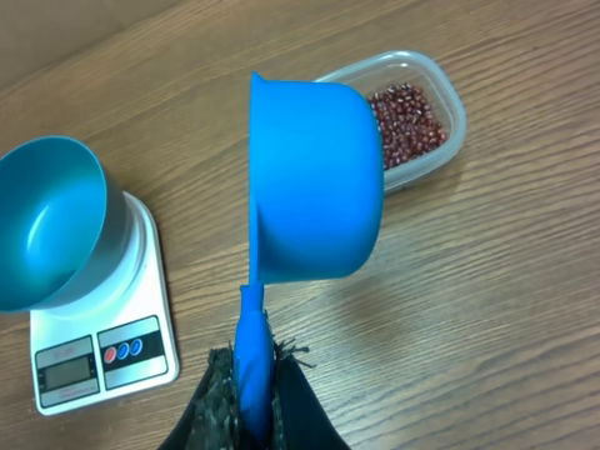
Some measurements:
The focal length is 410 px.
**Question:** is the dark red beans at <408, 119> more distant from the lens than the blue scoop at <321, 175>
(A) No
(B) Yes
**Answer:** B

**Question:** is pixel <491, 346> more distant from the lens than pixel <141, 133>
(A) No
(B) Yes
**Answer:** A

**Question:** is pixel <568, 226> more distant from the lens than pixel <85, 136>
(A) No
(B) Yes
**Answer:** A

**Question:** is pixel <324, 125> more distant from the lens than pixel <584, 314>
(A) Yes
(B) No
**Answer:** B

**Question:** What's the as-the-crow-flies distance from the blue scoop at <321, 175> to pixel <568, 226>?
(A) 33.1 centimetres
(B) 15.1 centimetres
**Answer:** A

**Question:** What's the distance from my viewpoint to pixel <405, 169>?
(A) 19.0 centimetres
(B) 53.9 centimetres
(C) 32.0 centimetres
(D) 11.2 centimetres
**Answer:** C

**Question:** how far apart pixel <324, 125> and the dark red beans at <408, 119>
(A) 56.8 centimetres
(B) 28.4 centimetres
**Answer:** B

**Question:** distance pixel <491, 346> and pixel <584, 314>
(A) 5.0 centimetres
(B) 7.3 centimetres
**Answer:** B

